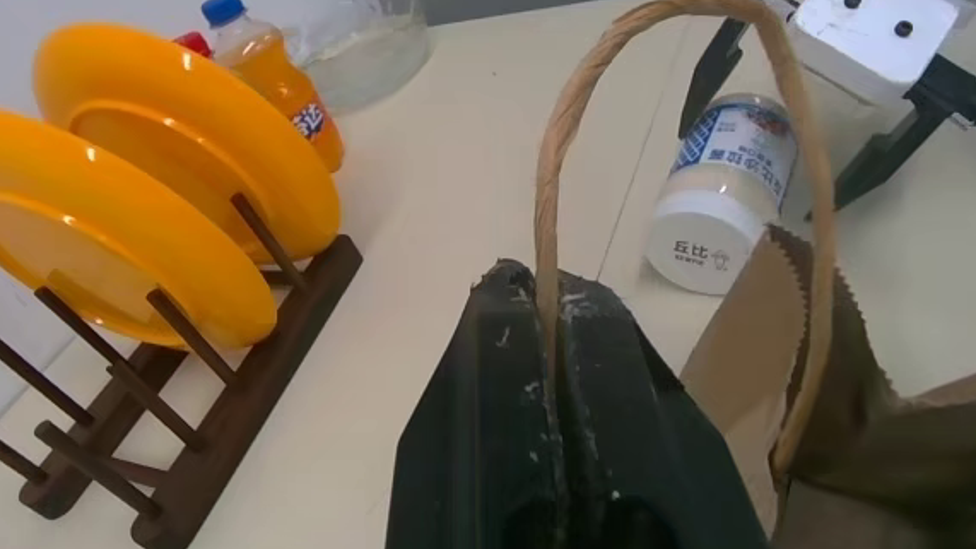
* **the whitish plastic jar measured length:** 4.0 inches
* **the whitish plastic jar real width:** 2.0 inches
